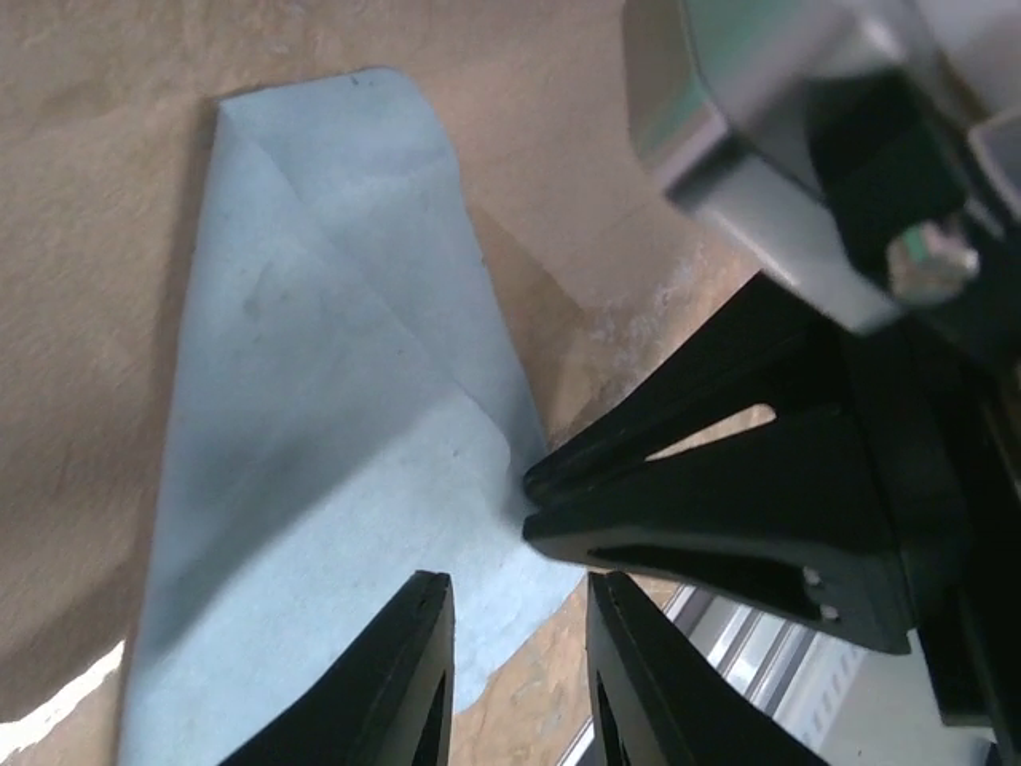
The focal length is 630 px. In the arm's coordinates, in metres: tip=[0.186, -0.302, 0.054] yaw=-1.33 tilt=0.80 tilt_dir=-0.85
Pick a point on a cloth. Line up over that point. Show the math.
Cloth: pixel (303, 446)
Going straight down, the gripper lands at: (376, 534)
Gap right in the picture ≈ -0.014 m
Gap up in the picture ≈ 0.021 m
Picture right, in the arm's axes = (cos(yaw), sin(yaw)) = (cos(-1.33), sin(-1.33)) = (0.238, -0.971)
Picture up, in the arm's axes = (-sin(yaw), cos(yaw)) = (0.971, 0.238)
Move = gap right · picture right + gap up · picture up = -0.014 · (0.238, -0.971) + 0.021 · (0.971, 0.238) = (0.017, 0.019) m
Goal = tip + move = (0.186, -0.302) + (0.017, 0.019) = (0.203, -0.283) m
Length of the move = √(0.017² + 0.019²) = 0.025 m
Lined up before moving (within 0.02 m)? 0.025 ≥ 0.02, so no
